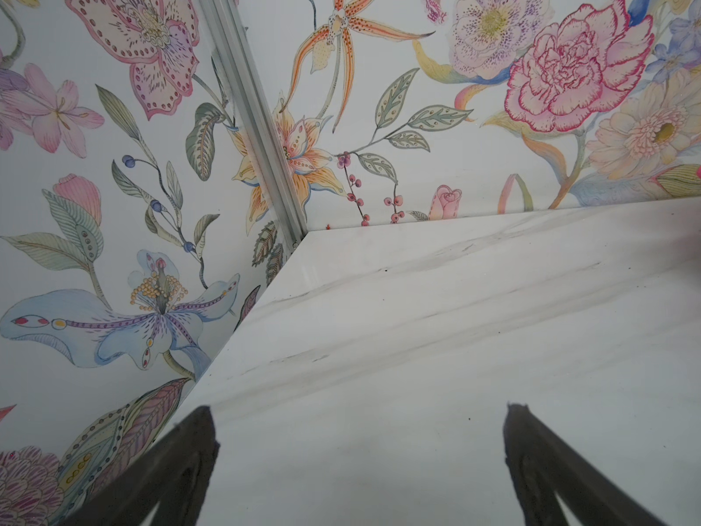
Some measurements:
I'm checking: point (205, 181) further than 50 cm from the camera? True or false?
false
whats closer to the camera point (44, 82) or point (610, 451)
point (610, 451)
Assess if point (497, 104) is at a larger distance from the camera than point (54, 116). True or false?
true
How far does point (431, 473) sit from point (610, 451)?
10.7 cm
Taking depth into account, what's the distance between point (205, 181) and point (54, 116)?
15.4 cm
What's the 3D distance point (44, 82) to point (688, 477)?
50.7 cm
